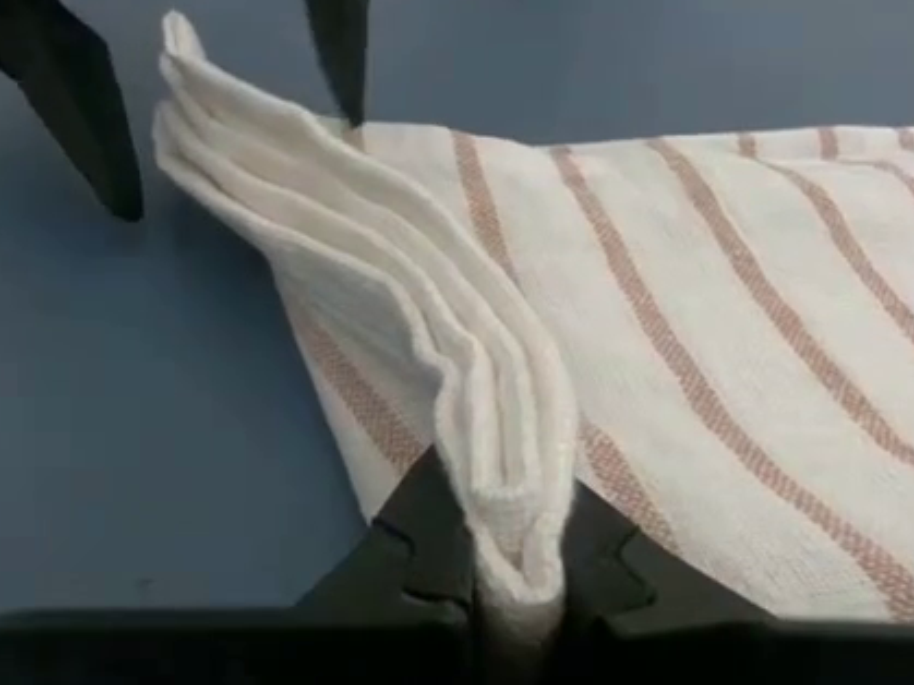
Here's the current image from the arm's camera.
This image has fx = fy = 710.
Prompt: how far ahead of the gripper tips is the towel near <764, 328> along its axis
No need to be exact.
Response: 7 cm.

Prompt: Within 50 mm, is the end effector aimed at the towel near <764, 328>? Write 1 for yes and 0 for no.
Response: 0

